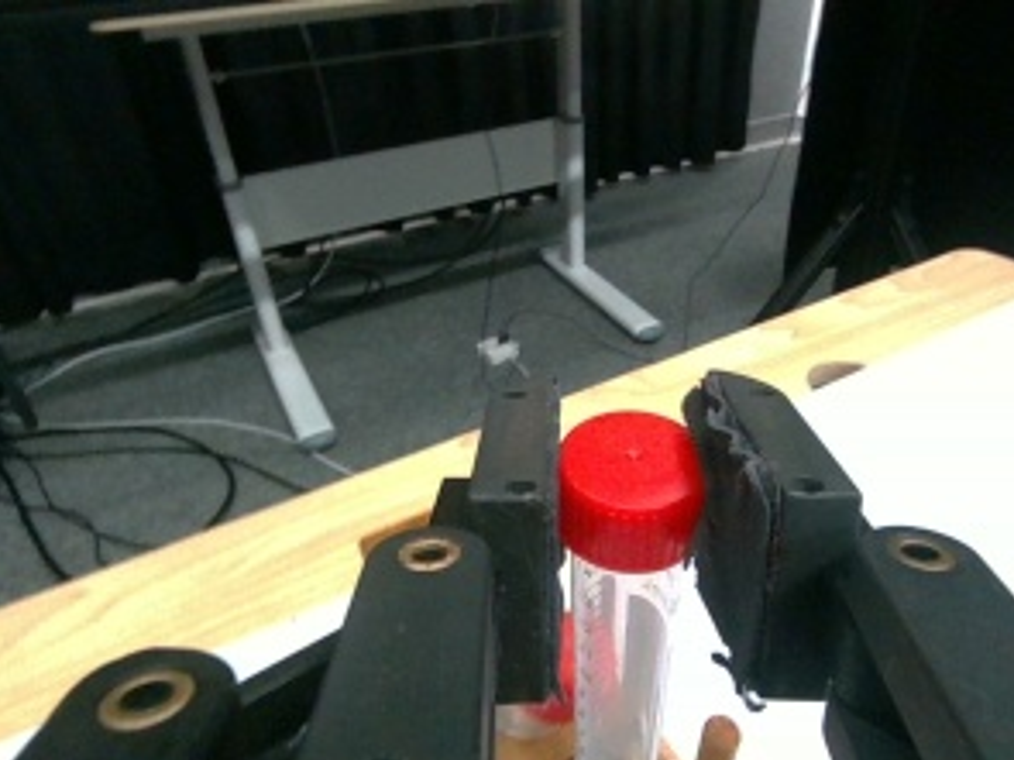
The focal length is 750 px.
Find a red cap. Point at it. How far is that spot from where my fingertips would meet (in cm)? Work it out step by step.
Where the fingertips would meet: at (624, 463), depth ≈ 11.4 cm
Red cap: at (627, 455), depth ≈ 8.9 cm
Ahead = object depth − fingertip depth = 8.9 − 11.4 = -2.5 cm
Right of the fingertips ≈ -0.2 cm
Down from the fingertips ≈ -0.3 cm
Total distance = √(ahead² + right² + down²) = √((-2.5)² + (-0.2)² + (-0.3)²) = 2.5 cm
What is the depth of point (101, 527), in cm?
124.4
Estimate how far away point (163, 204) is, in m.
1.826
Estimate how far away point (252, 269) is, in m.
1.508
